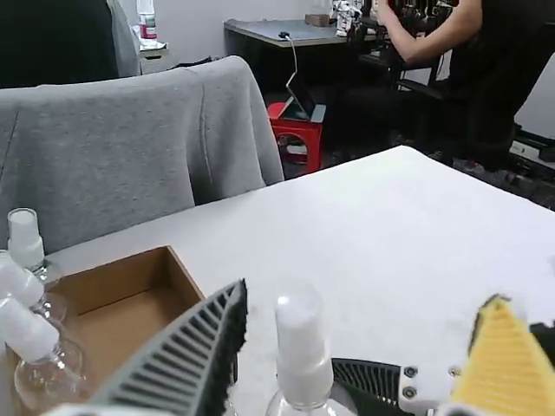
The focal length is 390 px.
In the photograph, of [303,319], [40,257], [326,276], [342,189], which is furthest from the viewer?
[342,189]

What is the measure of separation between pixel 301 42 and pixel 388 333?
225.1 cm

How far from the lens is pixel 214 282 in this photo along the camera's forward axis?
0.432 m

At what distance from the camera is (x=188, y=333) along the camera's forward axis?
9.5cm

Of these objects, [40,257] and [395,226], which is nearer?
[40,257]

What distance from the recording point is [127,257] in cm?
40.1

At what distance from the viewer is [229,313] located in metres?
0.106

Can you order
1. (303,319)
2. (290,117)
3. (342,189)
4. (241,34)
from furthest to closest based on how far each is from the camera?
(241,34) > (290,117) > (342,189) > (303,319)

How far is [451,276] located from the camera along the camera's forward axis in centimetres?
44.9

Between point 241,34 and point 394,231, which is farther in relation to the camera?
point 241,34

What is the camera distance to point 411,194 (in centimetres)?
59.9

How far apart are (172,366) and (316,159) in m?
1.934

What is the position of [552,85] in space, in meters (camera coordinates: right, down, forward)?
(1.767, -0.800, 2.513)

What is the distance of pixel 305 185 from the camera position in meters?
0.617

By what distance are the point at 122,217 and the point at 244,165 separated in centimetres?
18.4

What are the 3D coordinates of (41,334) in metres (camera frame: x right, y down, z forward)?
(-0.146, 0.077, 0.242)

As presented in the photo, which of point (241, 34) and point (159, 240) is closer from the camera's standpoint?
point (159, 240)

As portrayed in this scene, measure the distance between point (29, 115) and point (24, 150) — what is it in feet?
0.131

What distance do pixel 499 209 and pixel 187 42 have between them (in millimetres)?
2376

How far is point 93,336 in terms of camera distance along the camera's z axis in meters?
0.373

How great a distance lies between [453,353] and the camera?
36.1 cm

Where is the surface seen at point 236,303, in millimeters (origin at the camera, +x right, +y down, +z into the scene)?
(-12, 27, 111)

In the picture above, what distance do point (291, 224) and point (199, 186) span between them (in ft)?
0.506
